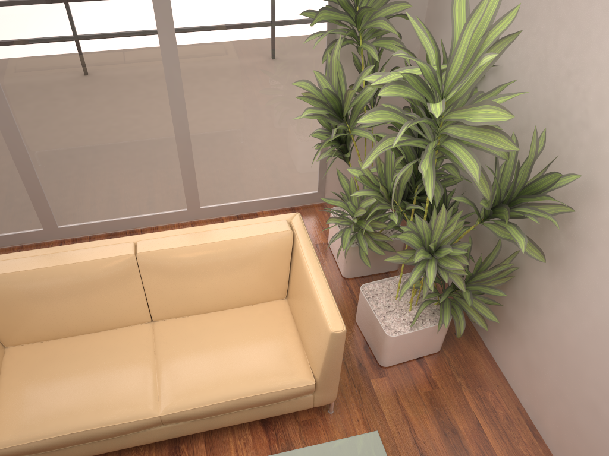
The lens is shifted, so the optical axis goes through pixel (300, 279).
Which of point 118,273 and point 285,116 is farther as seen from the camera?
point 285,116

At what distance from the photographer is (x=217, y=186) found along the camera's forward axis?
3.87 metres

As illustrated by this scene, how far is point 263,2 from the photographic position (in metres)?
3.04

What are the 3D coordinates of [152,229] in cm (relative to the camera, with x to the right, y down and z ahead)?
(-112, -37, 397)

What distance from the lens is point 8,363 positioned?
2.65 meters

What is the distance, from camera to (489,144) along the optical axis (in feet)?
6.21

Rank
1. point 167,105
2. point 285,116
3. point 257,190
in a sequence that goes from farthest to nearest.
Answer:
1. point 257,190
2. point 285,116
3. point 167,105

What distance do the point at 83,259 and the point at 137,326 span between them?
482 mm

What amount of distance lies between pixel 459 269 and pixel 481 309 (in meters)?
0.55

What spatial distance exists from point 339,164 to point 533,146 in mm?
2120

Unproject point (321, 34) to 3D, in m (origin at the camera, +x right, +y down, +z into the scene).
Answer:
(0.12, -1.36, 2.90)

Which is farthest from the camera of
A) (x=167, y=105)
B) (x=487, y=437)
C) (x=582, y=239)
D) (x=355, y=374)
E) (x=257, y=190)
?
(x=257, y=190)

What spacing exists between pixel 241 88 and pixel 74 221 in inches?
60.9

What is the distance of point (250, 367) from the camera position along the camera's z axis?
2.63 metres

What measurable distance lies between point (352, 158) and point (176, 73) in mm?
1445

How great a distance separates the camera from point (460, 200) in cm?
217

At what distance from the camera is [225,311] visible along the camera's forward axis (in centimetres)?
291

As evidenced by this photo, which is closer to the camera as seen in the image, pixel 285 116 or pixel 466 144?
pixel 466 144

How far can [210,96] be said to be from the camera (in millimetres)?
3365

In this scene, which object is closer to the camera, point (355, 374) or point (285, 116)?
point (355, 374)

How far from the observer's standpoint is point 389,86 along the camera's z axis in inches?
73.5

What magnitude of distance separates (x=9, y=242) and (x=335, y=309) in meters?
2.64

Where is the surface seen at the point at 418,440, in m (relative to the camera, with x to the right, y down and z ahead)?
(0.64, 0.87, 2.84)
